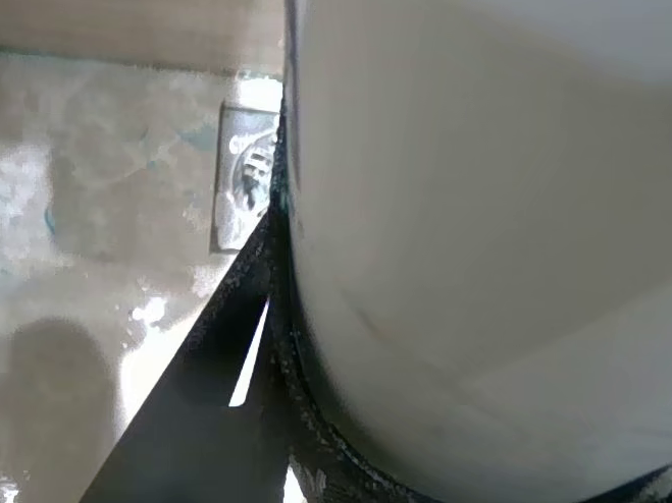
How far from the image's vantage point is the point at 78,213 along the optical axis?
43.6cm

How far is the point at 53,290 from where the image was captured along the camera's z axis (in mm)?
418

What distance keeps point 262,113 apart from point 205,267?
12.5 centimetres

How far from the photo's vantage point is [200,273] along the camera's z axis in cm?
43.7

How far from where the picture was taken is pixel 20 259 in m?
0.421

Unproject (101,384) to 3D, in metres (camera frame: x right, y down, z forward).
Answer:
(-0.141, 0.080, 0.405)

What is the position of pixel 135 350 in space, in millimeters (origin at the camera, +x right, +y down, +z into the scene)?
(-123, 61, 414)

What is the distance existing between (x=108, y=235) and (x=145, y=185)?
0.137ft

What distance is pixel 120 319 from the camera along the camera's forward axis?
0.419m

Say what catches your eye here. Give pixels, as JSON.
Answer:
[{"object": "large white rounded container", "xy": [596, 140]}]

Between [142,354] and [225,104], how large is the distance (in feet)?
0.616

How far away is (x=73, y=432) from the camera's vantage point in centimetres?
39.5

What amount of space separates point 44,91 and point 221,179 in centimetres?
13.3

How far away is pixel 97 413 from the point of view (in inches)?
15.74

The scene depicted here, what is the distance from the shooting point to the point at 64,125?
1.488ft
